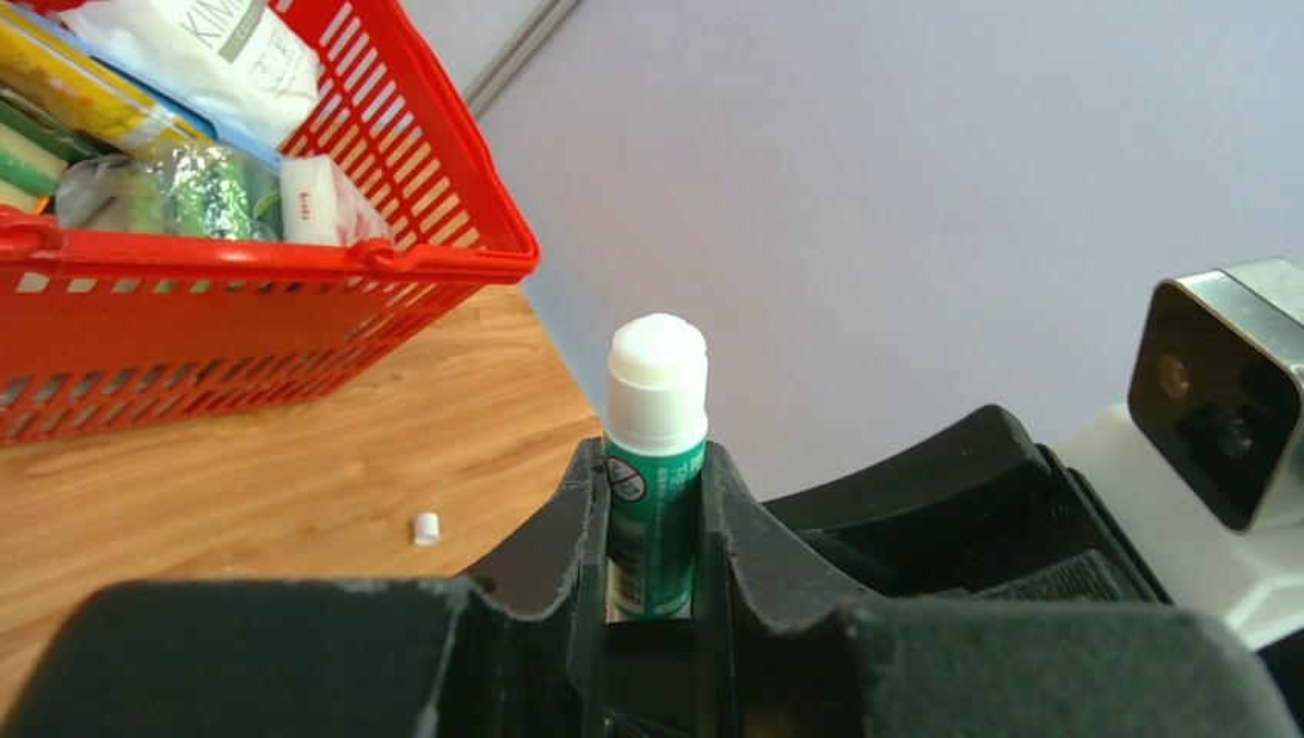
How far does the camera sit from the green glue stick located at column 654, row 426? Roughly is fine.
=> I'd estimate 11 cm.
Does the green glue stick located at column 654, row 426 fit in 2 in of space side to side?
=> yep
